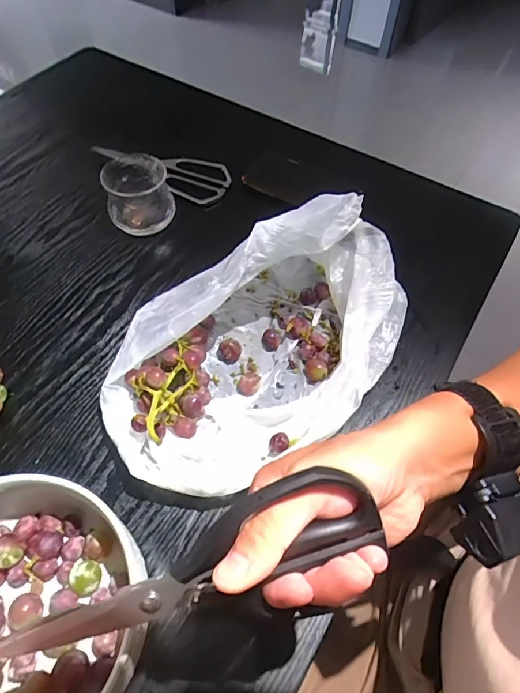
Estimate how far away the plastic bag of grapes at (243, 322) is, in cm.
41.5
